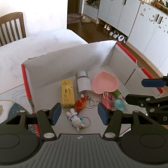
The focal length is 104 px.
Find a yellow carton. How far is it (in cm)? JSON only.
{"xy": [67, 93], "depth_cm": 25.5}
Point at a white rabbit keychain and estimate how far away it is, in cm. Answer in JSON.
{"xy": [76, 118], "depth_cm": 22.9}
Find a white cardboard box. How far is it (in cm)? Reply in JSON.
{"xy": [66, 56], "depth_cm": 26.1}
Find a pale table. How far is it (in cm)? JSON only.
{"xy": [4, 65], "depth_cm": 33.4}
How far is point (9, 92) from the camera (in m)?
0.274
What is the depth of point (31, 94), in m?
0.176
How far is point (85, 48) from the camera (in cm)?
27.0
